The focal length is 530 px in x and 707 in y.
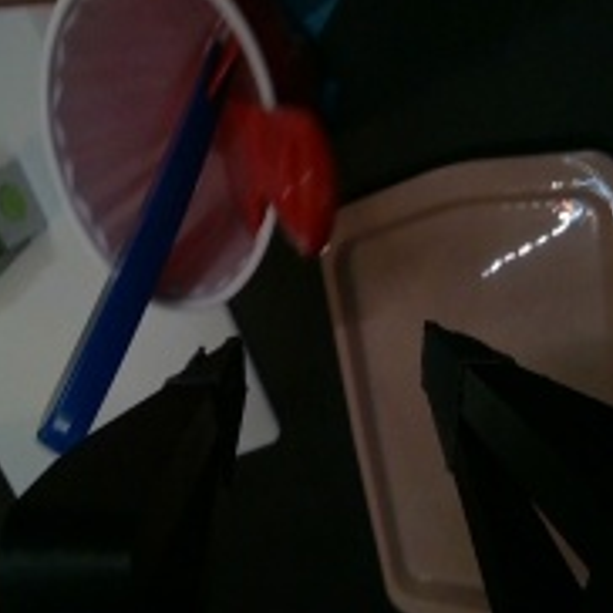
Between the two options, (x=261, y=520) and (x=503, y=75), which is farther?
(x=261, y=520)

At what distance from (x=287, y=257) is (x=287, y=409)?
8.0cm

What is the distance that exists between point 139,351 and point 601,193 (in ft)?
0.952

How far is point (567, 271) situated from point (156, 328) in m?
0.252

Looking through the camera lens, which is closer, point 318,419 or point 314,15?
point 314,15

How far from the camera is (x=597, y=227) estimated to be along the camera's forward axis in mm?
253

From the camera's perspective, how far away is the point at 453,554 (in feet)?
1.125

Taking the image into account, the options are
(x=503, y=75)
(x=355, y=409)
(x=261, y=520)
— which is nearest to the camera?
(x=503, y=75)

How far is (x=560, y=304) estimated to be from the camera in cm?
27.1

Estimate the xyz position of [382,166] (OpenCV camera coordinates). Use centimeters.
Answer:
(4.0, -5.5, 27.6)

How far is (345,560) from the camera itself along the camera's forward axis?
0.374m

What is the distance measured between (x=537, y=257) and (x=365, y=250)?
88mm

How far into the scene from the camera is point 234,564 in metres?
0.409

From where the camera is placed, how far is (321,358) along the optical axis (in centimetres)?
32.6

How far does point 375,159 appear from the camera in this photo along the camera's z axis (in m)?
0.276

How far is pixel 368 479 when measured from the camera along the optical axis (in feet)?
1.087

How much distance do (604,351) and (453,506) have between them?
11.5 centimetres

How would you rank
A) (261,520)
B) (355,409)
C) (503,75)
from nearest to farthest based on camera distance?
(503,75) < (355,409) < (261,520)

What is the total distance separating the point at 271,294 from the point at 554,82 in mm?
173

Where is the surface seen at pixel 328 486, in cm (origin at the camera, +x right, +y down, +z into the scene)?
(1.5, 9.1, 35.7)

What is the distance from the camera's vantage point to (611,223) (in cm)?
24.5

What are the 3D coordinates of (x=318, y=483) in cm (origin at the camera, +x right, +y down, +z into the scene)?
(0.8, 9.0, 35.8)

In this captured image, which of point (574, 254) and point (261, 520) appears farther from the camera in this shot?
point (261, 520)
